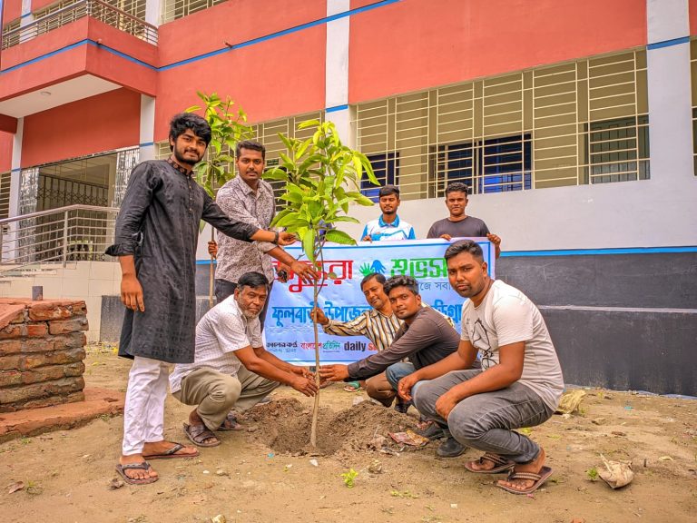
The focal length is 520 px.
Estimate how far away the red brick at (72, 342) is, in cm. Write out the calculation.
Edges: (54, 343), (86, 339)
Real size ≈ 24.1 cm
Size in the image = √((86 − 54)² + (343 − 339)²) = 32 px
Distance from the camera = focal length × real size ÷ size in the image = 520 × 24.1 ÷ 32 = 391.6 cm
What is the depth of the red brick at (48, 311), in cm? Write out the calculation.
Edges: (28, 312), (72, 309)
Real size ≈ 31.8 cm
Size in the image = √((72 − 28)² + (312 − 309)²) = 44 px
Distance from the camera = focal length × real size ÷ size in the image = 520 × 31.8 ÷ 44 = 375.8 cm
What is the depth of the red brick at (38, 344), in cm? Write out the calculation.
Edges: (21, 346), (54, 343)
Real size ≈ 23.8 cm
Size in the image = √((54 − 21)² + (346 − 343)²) = 33 px
Distance from the camera = focal length × real size ÷ size in the image = 520 × 23.8 ÷ 33 = 375.0 cm
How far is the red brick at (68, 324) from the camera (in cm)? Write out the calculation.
Edges: (48, 328), (88, 323)
Real size ≈ 30.0 cm
Size in the image = √((88 − 48)² + (328 − 323)²) = 40 px
Distance from the camera = focal length × real size ÷ size in the image = 520 × 30.0 ÷ 40 = 390.0 cm
